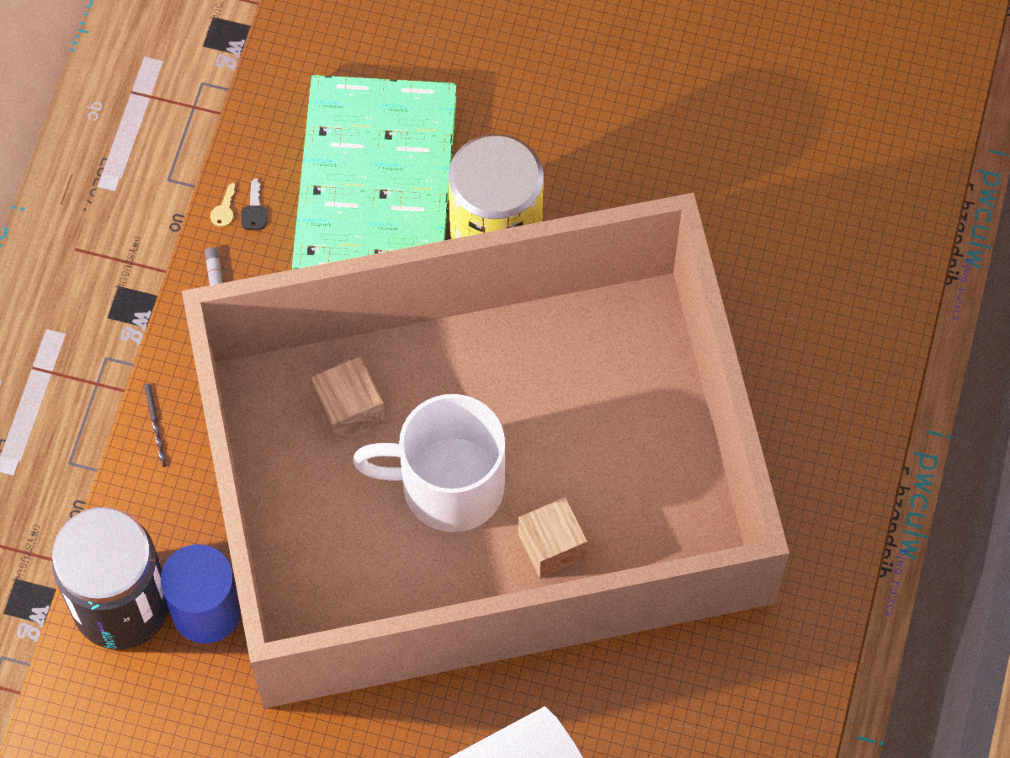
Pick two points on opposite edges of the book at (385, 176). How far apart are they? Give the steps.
Physical size ~ 11.9 cm
Endpoints: (302, 170), (448, 182)
Size in the image = sqrt((448 - 302)**2 + (182 - 170)**2) = 146 px
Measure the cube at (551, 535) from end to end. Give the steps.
Physical size ~ 5.0 cm
Endpoints: (538, 508), (566, 566)
Size in the image = sqrt((566 - 538)**2 + (566 - 508)**2) = 64 px
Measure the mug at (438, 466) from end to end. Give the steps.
Physical size ~ 9.9 cm
Endpoints: (408, 504), (486, 406)
Size in the image = sqrt((486 - 408)**2 + (504 - 406)**2) = 125 px
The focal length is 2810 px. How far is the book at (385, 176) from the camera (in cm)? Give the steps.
Depth = focal length * physical size / size in the image = 2810 * 11.9 / 146 = 229.0 cm
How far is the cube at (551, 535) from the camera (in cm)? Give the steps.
Depth = focal length * physical size / size in the image = 2810 * 5.0 / 64 = 219.5 cm
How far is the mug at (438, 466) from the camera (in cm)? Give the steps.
Depth = focal length * physical size / size in the image = 2810 * 9.9 / 125 = 222.6 cm
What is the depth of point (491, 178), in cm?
218.4
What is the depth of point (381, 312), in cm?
222.0
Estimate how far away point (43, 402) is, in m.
2.91
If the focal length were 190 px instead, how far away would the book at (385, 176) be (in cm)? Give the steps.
Depth = focal length * physical size / size in the image = 190 * 11.9 / 146 = 15.5 cm
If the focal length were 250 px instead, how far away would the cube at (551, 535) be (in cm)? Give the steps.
Depth = focal length * physical size / size in the image = 250 * 5.0 / 64 = 19.5 cm
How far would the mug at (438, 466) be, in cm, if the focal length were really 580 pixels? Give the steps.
Depth = focal length * physical size / size in the image = 580 * 9.9 / 125 = 45.9 cm
